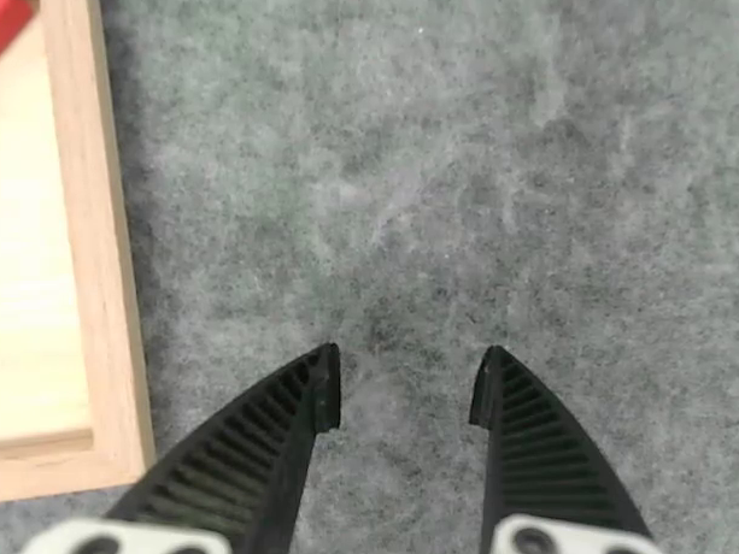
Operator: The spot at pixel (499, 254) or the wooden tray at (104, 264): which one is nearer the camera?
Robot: wooden tray at (104, 264)
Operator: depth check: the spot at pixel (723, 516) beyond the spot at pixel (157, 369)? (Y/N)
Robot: Y
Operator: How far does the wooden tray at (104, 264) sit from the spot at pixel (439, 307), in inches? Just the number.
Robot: 3.2
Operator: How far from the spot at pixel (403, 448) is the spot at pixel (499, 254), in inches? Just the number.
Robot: 2.2
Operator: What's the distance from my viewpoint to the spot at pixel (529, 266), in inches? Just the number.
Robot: 5.6
